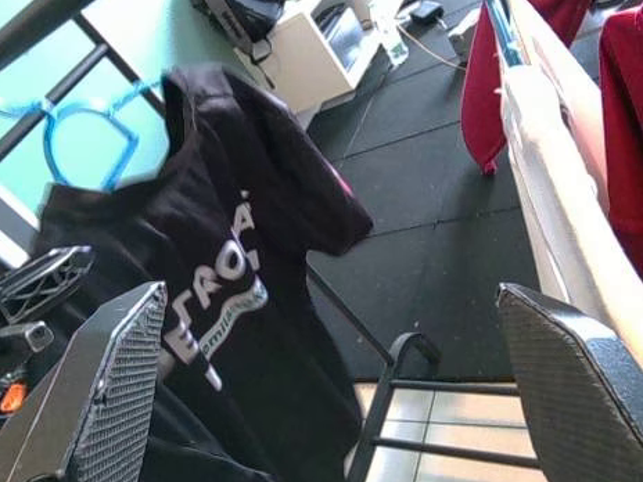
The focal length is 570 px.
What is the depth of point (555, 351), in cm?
8.8
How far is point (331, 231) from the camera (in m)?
0.67
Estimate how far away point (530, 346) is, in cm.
9.7
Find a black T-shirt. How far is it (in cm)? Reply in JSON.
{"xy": [243, 198], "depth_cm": 62.3}
